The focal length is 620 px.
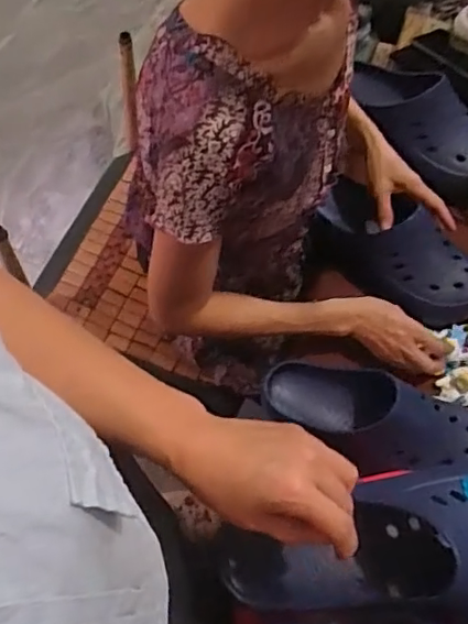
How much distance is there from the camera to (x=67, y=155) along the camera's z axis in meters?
1.774

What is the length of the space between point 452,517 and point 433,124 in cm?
64.5

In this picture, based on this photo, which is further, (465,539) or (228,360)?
(228,360)

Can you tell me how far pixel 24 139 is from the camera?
180.5 centimetres

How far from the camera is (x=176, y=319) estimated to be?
0.719m

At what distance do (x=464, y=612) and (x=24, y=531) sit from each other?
374mm

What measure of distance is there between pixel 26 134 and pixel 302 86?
1.415 meters

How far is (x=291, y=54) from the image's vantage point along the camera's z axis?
569 mm

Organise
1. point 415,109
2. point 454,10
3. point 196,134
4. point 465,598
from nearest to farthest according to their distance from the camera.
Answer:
1. point 465,598
2. point 196,134
3. point 415,109
4. point 454,10

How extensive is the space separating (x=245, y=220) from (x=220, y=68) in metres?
0.200

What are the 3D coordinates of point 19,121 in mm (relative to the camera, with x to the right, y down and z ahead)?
(-636, -563, 1823)

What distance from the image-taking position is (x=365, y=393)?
77.0cm

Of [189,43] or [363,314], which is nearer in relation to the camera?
[189,43]

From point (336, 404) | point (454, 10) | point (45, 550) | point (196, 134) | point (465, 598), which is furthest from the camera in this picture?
point (454, 10)

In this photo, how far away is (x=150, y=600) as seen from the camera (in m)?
0.308

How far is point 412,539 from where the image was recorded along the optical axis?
519mm

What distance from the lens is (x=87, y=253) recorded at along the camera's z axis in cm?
112.6

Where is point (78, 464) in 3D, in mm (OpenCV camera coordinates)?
(-60, 59, 238)

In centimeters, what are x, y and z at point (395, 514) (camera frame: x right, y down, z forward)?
(13.6, 17.1, 53.0)

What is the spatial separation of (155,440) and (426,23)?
0.975m

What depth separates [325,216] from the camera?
0.861 metres

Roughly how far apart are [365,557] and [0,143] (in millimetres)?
1652
